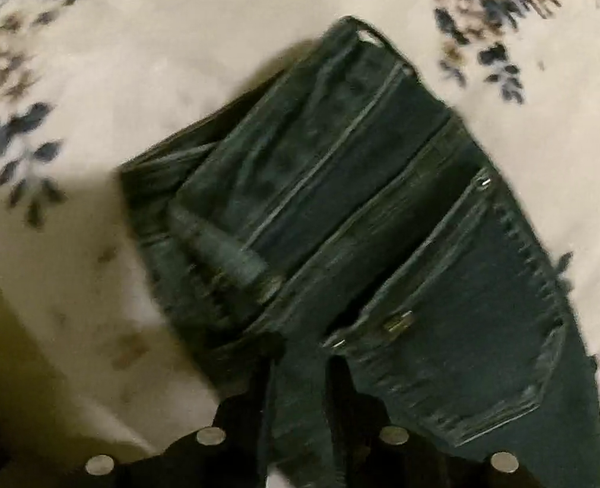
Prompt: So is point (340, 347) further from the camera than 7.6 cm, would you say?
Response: Yes.

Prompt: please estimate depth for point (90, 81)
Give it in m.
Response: Depth: 0.163 m.

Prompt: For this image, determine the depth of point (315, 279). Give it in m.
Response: I'd say 0.146 m.

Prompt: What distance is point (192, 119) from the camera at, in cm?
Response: That's 16.8 cm.

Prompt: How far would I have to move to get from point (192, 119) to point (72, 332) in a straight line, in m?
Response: Around 0.126 m.

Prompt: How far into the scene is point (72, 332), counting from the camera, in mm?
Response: Close to 155 mm.

